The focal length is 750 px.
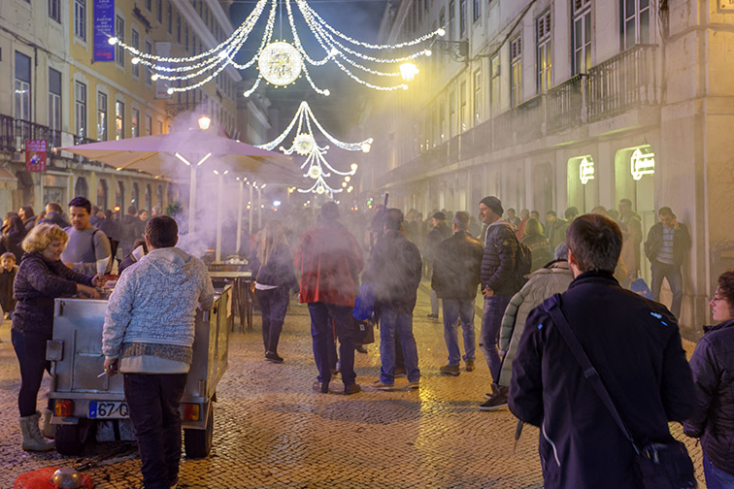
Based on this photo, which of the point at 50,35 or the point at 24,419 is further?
the point at 50,35

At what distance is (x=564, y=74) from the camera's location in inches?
654

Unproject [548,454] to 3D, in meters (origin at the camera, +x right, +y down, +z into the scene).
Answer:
(0.64, 0.75, 2.65)

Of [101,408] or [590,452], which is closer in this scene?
[590,452]

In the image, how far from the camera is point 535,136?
58.5 ft

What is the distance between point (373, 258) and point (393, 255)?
0.22 m

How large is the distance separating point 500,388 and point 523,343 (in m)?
4.35

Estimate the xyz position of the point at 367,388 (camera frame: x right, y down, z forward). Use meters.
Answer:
(0.01, 1.49, 7.71)

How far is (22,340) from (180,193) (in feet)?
124

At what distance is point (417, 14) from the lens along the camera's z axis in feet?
132

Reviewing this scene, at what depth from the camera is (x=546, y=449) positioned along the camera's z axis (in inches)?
105

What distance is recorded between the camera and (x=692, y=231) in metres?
11.3

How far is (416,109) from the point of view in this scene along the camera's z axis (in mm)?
41512

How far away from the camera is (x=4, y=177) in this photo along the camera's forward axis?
69.2 feet

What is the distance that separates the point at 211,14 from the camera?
5475 centimetres

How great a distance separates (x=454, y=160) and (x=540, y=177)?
373 inches

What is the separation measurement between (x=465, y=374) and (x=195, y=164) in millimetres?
5724

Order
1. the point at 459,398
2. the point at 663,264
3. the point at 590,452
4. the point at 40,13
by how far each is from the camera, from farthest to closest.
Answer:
the point at 40,13, the point at 663,264, the point at 459,398, the point at 590,452

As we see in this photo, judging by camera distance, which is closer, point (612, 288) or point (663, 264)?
point (612, 288)

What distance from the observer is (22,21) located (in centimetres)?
2323

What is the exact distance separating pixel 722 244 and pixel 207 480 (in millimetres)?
8713

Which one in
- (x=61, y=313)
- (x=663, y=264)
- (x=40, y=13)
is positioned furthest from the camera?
(x=40, y=13)

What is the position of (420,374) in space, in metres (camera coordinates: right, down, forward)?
(0.60, 1.46, 8.35)
